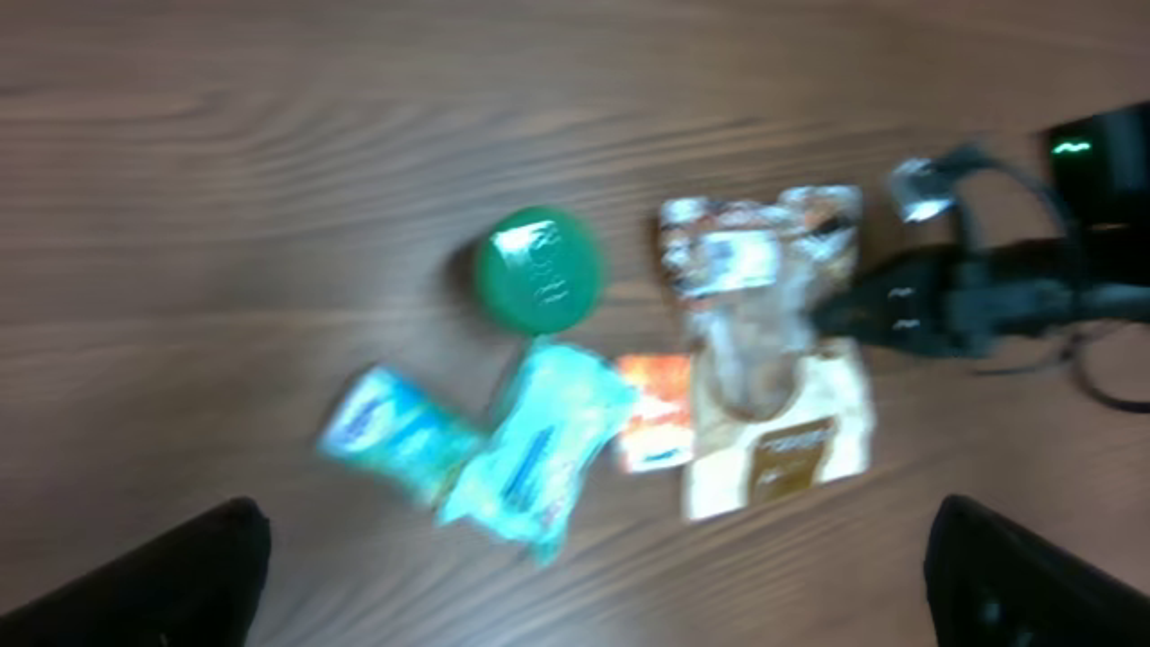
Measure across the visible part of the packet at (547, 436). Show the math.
Actual span ≈ 12.3 cm
Edge pixels: (496, 536), (589, 355)
Apparent span = √((589 - 496)² + (536 - 355)²) = 203 px
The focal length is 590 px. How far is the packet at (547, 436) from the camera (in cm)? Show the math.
Depth = focal length × actual span / apparent span = 590 × 12.3 / 203 = 35.7 cm
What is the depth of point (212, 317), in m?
0.319
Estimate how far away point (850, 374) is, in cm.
44.9
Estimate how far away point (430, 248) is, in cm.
35.9
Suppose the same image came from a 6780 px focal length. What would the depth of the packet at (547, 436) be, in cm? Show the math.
Depth = focal length × actual span / apparent span = 6780 × 12.3 / 203 = 410.8 cm
